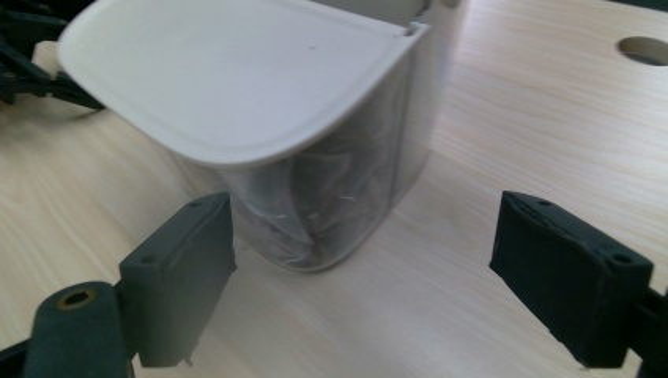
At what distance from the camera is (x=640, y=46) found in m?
0.320

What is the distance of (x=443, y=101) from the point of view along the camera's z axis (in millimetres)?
289

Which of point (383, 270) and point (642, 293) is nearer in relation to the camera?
point (642, 293)

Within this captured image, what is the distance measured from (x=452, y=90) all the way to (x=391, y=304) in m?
0.200

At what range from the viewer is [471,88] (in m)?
0.297

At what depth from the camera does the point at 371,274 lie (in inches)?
7.82

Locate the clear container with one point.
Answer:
[339,196]

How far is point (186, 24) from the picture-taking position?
159 millimetres

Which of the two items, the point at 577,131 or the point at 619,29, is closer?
the point at 577,131

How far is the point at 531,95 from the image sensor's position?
28.7 centimetres

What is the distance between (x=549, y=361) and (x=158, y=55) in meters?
0.230

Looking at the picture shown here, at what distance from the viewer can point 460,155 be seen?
25.0 cm

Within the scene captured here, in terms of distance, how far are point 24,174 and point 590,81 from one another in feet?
1.556

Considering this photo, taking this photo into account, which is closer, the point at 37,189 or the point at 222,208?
the point at 222,208

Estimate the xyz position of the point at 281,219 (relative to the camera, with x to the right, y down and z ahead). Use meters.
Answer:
(-0.023, 0.014, 0.152)

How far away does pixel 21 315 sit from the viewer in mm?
197

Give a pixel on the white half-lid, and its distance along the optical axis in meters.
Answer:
(237, 77), 0.132 meters

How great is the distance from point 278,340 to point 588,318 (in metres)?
0.147

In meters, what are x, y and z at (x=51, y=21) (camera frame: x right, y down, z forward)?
(-0.260, -0.154, 0.313)
